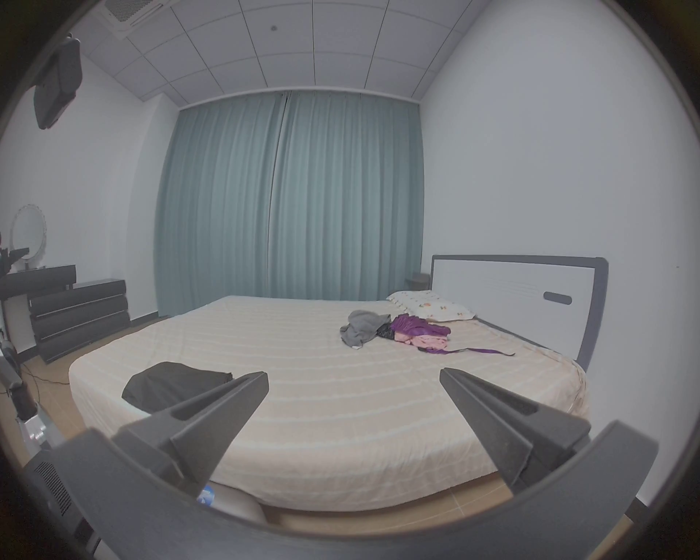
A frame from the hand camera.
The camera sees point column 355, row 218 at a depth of 1958 mm.
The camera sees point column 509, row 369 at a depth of 540 mm.
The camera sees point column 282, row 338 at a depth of 839 mm.
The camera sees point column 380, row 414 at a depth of 412 mm.
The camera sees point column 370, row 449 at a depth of 313 mm.
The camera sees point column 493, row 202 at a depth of 1008 mm.
